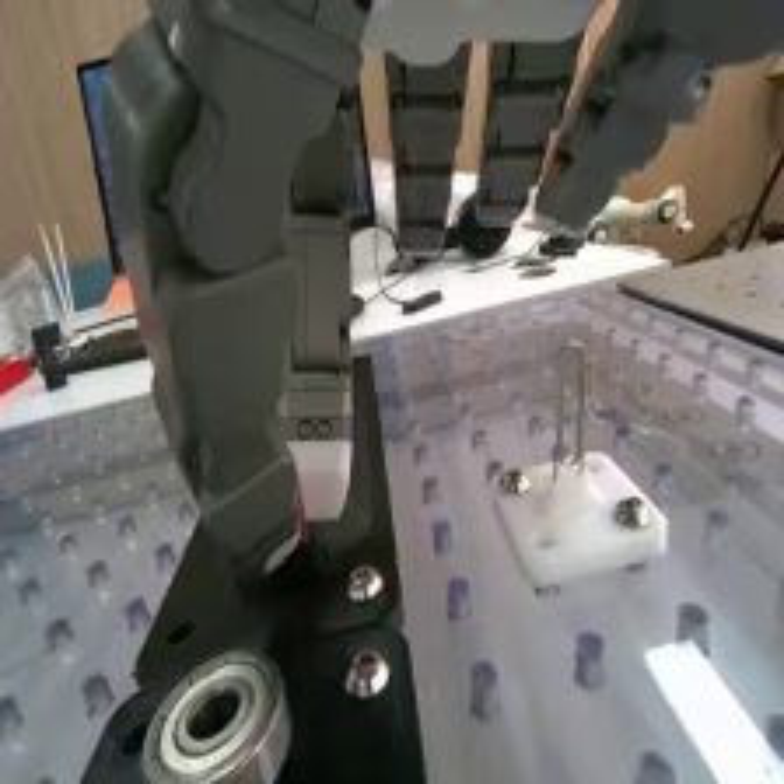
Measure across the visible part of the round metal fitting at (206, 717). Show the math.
True size ≈ 2.4 cm
Edge pixels: (155, 717), (288, 717)
Size in the image = 288 - 155 = 133 px
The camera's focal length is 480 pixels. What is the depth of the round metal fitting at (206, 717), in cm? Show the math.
Distance from the camera = focal length × true size / size in the image = 480 × 2.4 / 133 = 8.7 cm
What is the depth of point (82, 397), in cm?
66.5
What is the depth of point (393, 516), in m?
0.169
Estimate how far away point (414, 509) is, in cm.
17.0
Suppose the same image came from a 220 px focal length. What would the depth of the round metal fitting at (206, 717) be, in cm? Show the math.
Distance from the camera = focal length × true size / size in the image = 220 × 2.4 / 133 = 4.0 cm
